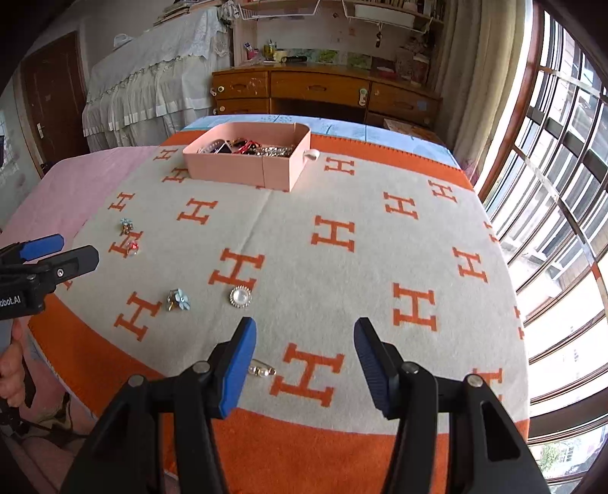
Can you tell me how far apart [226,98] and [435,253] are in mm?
1310

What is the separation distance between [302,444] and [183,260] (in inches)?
8.10

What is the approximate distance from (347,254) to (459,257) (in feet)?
0.47

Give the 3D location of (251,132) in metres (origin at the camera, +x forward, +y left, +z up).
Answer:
(0.358, 0.094, 0.229)

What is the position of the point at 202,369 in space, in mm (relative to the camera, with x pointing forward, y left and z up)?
(72, 37, -39)

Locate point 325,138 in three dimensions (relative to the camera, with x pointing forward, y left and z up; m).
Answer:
(0.400, -0.040, 0.237)

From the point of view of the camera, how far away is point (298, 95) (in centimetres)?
93.6

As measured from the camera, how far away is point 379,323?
18.9 cm

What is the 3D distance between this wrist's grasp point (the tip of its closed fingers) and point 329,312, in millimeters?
69

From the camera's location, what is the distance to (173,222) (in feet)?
0.84

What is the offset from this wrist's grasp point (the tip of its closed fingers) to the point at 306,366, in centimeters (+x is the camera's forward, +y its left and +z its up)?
(3.8, 0.0, -4.4)

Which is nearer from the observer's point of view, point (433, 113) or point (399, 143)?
point (399, 143)

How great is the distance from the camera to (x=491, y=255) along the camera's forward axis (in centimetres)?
24.2

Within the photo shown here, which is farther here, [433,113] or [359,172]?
[433,113]

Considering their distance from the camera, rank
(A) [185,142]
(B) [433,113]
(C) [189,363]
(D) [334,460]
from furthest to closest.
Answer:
(B) [433,113], (A) [185,142], (C) [189,363], (D) [334,460]

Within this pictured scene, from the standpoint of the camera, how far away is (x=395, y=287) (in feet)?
0.69

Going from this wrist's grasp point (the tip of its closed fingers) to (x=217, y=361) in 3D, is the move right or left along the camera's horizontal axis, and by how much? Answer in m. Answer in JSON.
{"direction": "left", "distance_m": 0.035}

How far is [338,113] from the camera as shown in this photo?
1.05m

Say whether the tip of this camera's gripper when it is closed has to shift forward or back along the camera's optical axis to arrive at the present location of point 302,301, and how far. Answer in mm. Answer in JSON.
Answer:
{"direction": "forward", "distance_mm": 71}

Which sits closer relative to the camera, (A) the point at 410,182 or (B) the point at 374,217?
(B) the point at 374,217

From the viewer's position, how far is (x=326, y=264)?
8.87 inches

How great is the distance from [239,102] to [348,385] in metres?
1.35

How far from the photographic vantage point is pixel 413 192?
0.31 meters

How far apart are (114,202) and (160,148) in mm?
186

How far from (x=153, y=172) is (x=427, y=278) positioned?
1.502ft

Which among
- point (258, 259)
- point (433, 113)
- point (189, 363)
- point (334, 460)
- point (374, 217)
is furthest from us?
point (433, 113)

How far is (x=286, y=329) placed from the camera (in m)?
0.18
